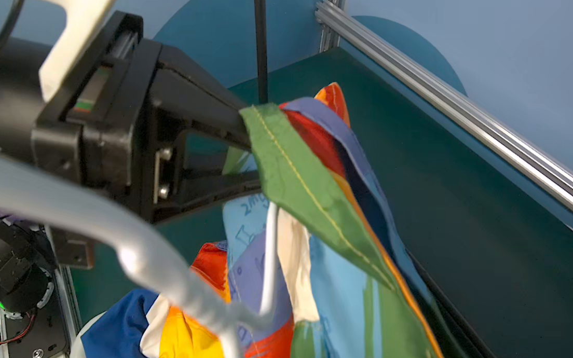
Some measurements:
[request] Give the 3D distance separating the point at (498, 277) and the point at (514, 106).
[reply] approximately 275 millimetres
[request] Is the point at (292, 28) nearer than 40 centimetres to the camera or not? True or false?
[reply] false
